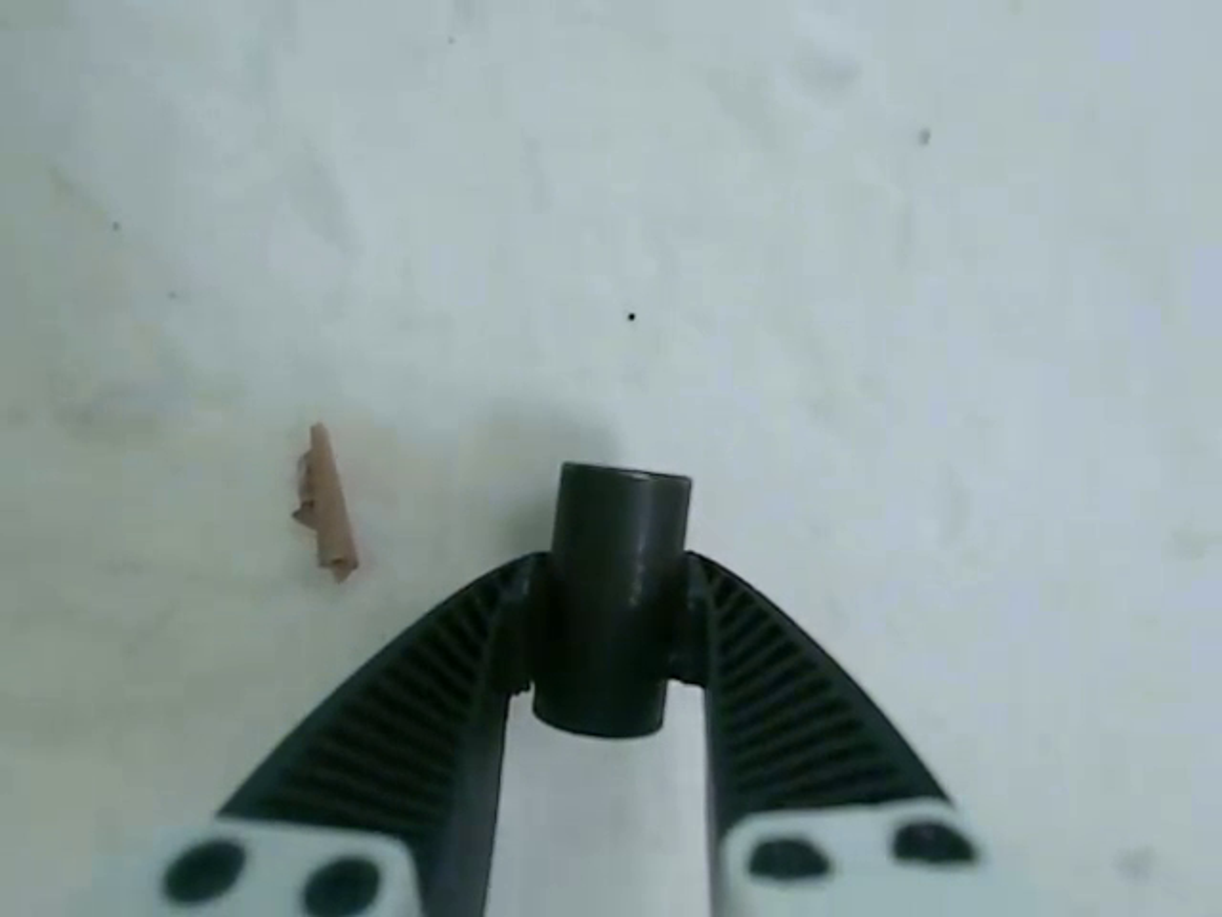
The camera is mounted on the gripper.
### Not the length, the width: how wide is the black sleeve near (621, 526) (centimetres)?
Around 1.8 cm across.

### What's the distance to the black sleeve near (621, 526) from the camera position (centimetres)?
11.3 cm or so.

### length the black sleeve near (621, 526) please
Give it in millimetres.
Approximately 36 mm.

